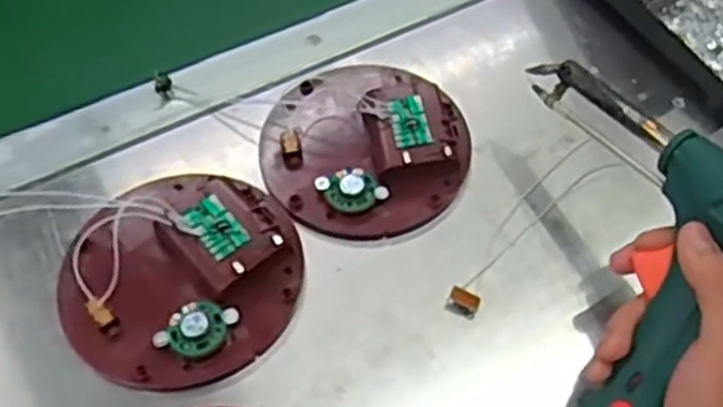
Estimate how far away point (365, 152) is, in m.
0.50
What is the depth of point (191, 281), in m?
0.43
